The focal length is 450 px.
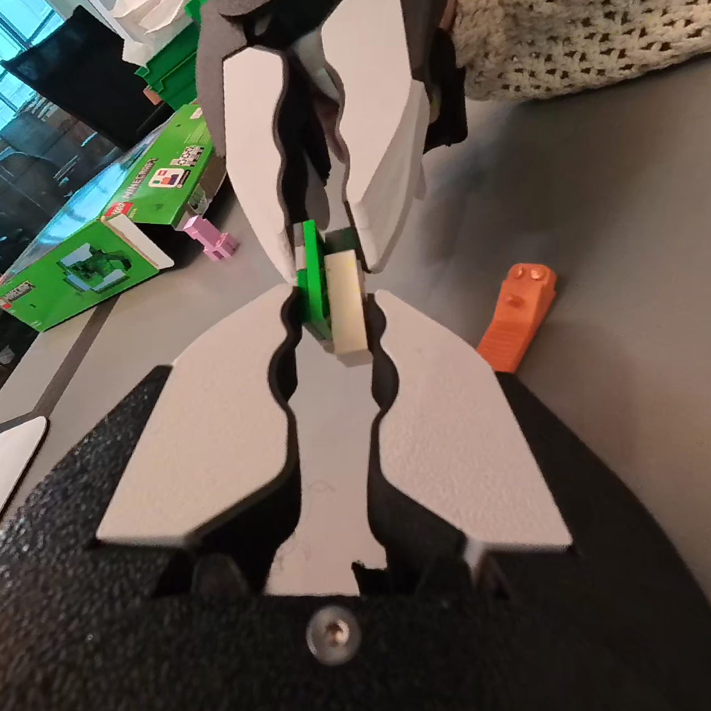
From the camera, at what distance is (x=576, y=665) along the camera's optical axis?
5.2 centimetres

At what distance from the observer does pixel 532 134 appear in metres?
0.238

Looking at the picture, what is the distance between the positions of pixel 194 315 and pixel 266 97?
225mm

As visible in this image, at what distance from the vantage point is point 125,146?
117.8 cm

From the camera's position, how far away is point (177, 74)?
0.588 metres

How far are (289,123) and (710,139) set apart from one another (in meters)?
0.163

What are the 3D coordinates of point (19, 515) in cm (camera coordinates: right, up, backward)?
(-5.0, -2.3, -6.4)

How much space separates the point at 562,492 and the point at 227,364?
2.60 inches

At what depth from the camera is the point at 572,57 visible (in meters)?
0.212

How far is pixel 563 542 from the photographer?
2.64 inches

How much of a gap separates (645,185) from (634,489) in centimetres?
12.3

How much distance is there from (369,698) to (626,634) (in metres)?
0.033

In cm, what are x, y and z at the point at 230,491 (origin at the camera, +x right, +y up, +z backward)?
(-2.0, -2.1, -7.0)

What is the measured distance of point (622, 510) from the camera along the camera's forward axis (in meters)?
0.072

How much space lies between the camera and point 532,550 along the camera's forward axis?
66 millimetres

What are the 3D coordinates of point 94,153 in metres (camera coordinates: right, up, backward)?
(-2.030, 1.577, -3.205)

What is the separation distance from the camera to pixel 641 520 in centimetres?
7.1
